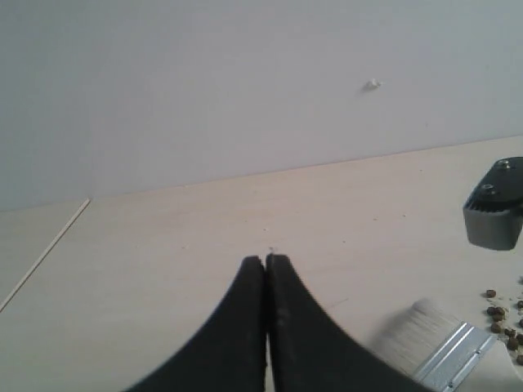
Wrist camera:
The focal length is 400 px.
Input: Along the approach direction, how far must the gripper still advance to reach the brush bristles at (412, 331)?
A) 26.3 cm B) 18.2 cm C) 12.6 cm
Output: B
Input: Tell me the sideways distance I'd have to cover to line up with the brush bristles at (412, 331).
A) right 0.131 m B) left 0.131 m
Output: A
